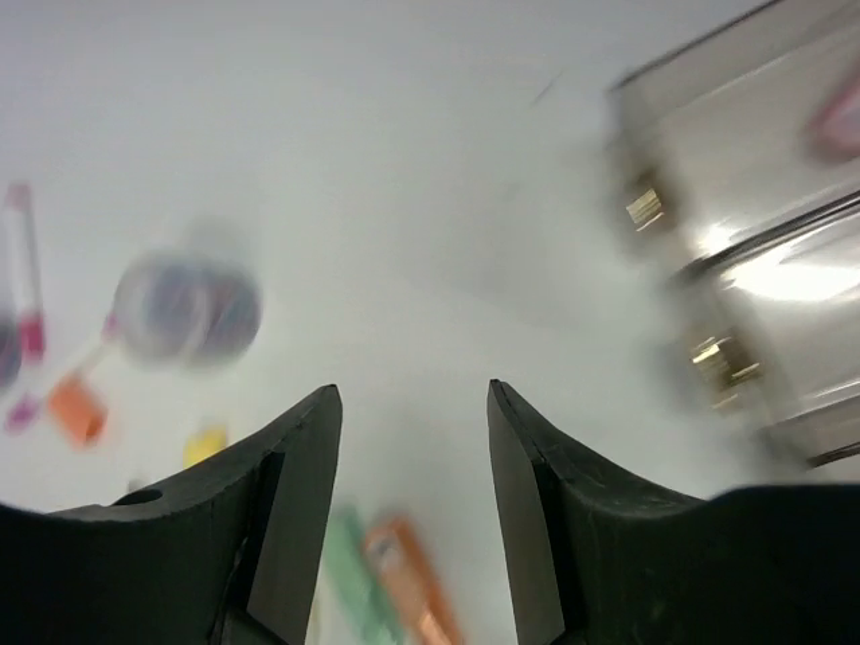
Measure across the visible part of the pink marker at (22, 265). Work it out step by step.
Actual size ≈ 13.0 cm
Endpoints: (15, 183), (32, 362)
Apparent size = √((32 − 15)² + (362 − 183)²) = 180 px
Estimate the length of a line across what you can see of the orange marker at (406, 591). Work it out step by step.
Actual size ≈ 2.6 cm
Endpoints: (391, 599), (435, 577)
Apparent size = √((435 − 391)² + (599 − 577)²) = 49 px
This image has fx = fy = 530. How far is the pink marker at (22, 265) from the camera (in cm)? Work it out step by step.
Depth = focal length × actual size ÷ apparent size = 530 × 13.0 ÷ 180 = 38.3 cm
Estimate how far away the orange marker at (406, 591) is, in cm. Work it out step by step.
Depth = focal length × actual size ÷ apparent size = 530 × 2.6 ÷ 49 = 28.1 cm
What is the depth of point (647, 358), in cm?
25.7
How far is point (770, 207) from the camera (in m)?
0.239
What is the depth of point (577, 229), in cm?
26.8
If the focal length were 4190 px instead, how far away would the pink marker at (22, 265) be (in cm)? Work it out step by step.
Depth = focal length × actual size ÷ apparent size = 4190 × 13.0 ÷ 180 = 302.6 cm
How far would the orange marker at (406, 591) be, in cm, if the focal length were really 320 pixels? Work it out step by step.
Depth = focal length × actual size ÷ apparent size = 320 × 2.6 ÷ 49 = 17.0 cm
